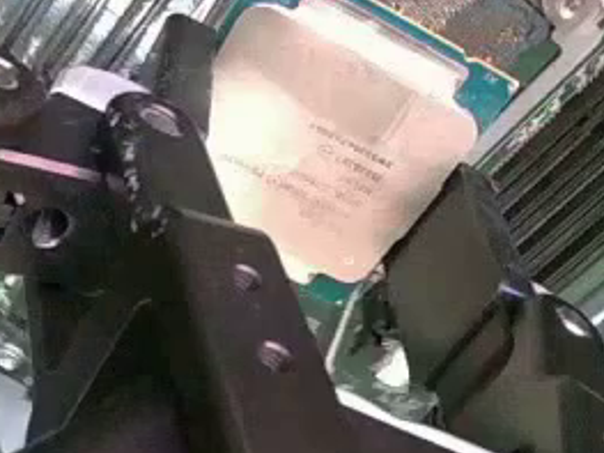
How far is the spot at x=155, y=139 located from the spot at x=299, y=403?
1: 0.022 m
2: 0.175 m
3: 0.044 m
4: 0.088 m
3
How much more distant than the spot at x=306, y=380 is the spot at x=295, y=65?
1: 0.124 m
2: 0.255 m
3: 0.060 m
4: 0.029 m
3
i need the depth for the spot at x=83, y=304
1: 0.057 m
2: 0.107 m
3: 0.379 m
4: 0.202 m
2
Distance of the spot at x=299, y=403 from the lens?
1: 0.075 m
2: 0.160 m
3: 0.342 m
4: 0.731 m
1
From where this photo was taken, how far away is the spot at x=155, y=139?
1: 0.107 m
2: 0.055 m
1
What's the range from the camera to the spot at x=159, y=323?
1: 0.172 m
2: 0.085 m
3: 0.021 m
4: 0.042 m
2
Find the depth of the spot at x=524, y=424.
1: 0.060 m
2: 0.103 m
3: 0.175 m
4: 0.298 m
2
